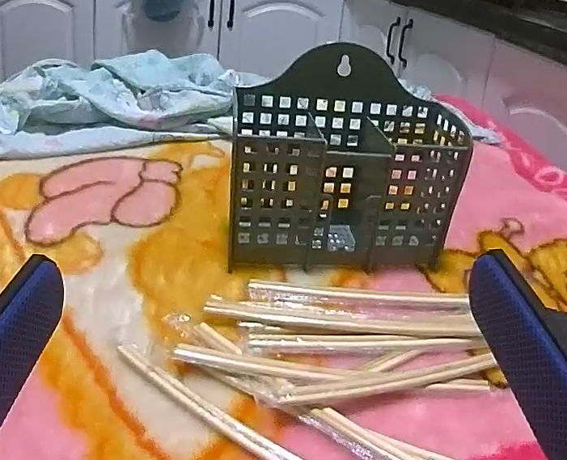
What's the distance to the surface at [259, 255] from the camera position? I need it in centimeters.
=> 37.7 centimeters
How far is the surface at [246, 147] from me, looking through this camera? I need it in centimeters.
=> 32.9 centimeters
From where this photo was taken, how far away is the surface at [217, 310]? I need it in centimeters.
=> 32.1 centimeters
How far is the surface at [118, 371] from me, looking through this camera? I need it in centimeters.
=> 27.6 centimeters
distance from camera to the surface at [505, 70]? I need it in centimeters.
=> 81.4 centimeters
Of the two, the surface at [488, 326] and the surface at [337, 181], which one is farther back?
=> The surface at [337, 181]
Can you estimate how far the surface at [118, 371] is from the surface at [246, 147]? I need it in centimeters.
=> 16.7 centimeters
